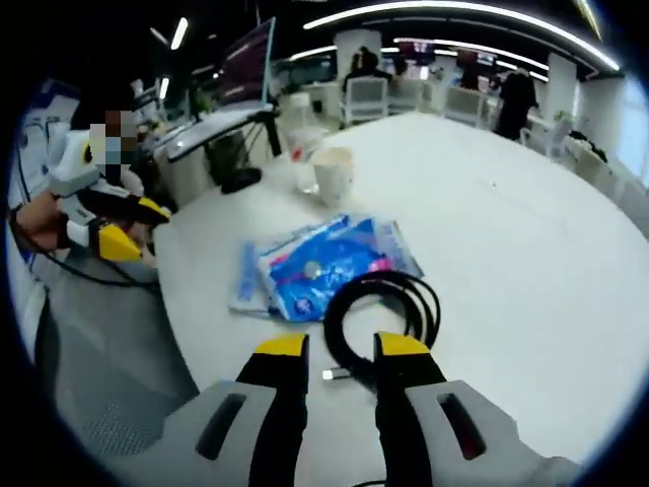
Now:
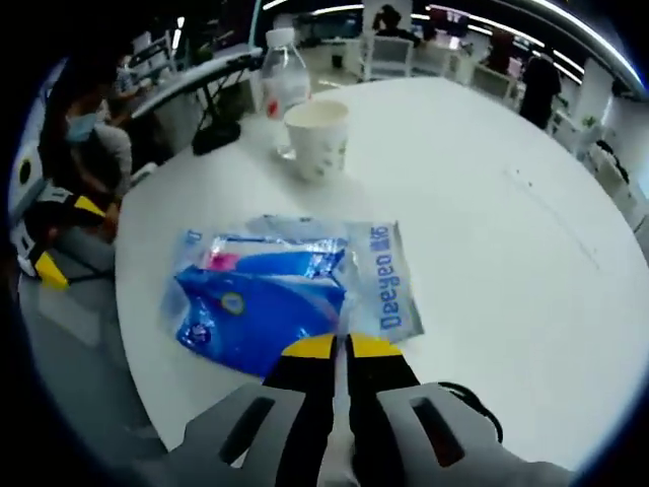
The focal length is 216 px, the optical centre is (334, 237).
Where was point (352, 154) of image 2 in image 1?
[357, 183]
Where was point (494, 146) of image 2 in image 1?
[463, 163]
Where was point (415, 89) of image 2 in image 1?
[399, 128]
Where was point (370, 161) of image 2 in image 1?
[369, 189]
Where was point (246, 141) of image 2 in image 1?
[270, 181]
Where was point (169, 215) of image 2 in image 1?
[213, 238]
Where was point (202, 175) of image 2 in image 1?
[236, 208]
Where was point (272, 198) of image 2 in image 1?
[303, 219]
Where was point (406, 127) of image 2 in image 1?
[391, 161]
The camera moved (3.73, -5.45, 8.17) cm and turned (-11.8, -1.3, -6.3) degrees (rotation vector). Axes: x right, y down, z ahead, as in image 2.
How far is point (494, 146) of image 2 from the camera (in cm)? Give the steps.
In image 1: (463, 163)
Lens distortion: too large to triangulate
Depth: about 30.8 cm
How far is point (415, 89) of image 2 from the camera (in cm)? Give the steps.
In image 1: (399, 128)
Lens distortion: too large to triangulate
Depth: about 49.6 cm
